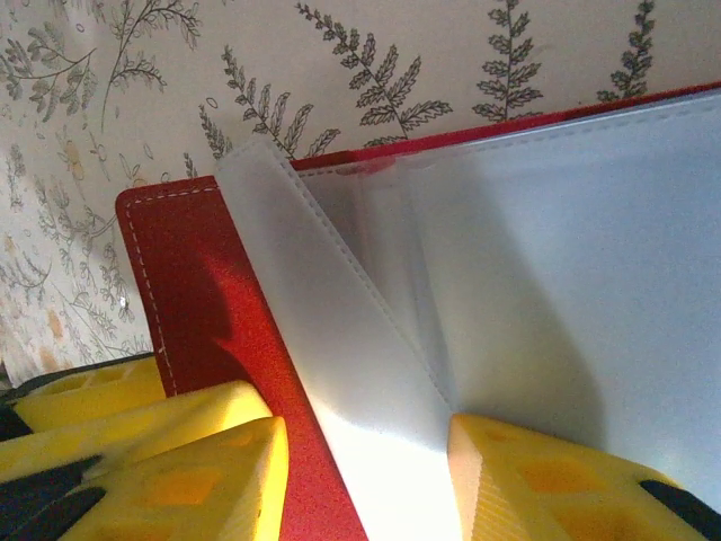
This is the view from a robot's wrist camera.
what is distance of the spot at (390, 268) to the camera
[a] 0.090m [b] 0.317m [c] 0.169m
a

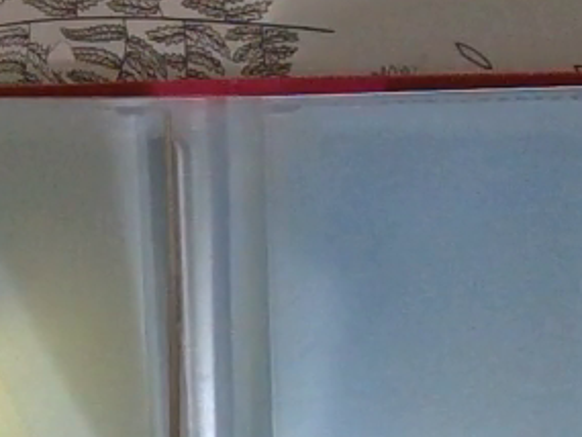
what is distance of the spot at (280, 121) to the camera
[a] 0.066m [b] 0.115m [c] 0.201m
b

